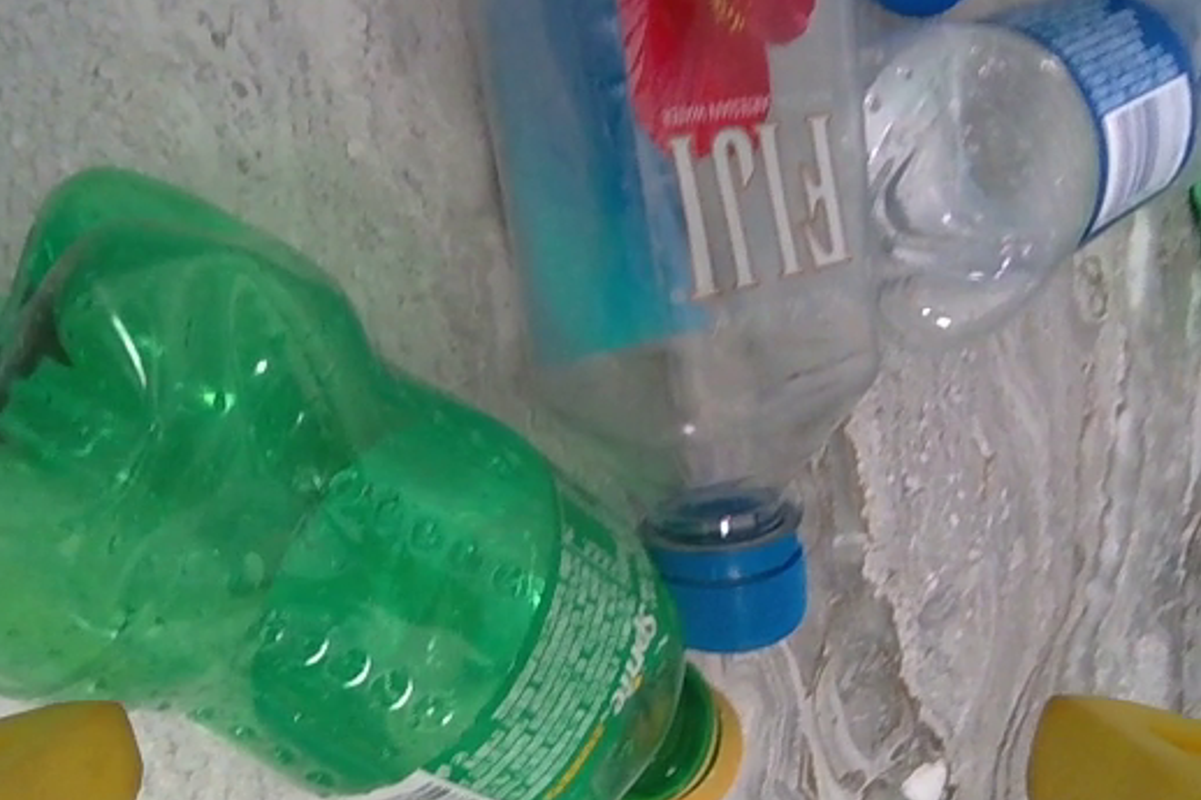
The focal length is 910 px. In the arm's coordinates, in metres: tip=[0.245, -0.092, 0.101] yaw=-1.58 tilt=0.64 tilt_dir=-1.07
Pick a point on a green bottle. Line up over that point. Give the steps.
Green bottle: at (274, 566)
Going straight down, the gripper lands at: (465, 659)
Error right in the picture ≈ -0.023 m
Error up in the picture ≈ 0.017 m
Picture right, in the arm's axes = (cos(yaw), sin(yaw)) = (cos(-1.58), sin(-1.58)) = (-0.009, -1.000)
Picture up, in the arm's axes = (-sin(yaw), cos(yaw)) = (1.000, -0.009)
Move = error right · picture right + error up · picture up = -0.023 · (-0.009, -1.000) + 0.017 · (1.000, -0.009) = (0.017, 0.023) m
Target = tip + move = (0.245, -0.092) + (0.017, 0.023) = (0.262, -0.069) m
Distance to move = √(0.017² + 0.023²) = 0.029 m
Lined up already (within 0.02 m)? 0.029 ≥ 0.02, so no
